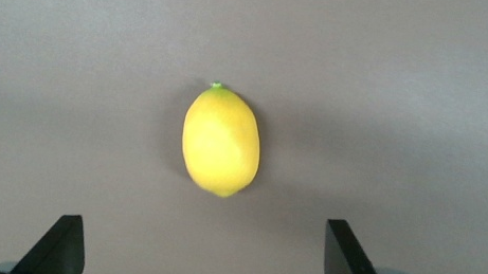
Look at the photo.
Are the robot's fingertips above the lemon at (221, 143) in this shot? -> no
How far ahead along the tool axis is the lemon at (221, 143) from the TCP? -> about 14.5 cm
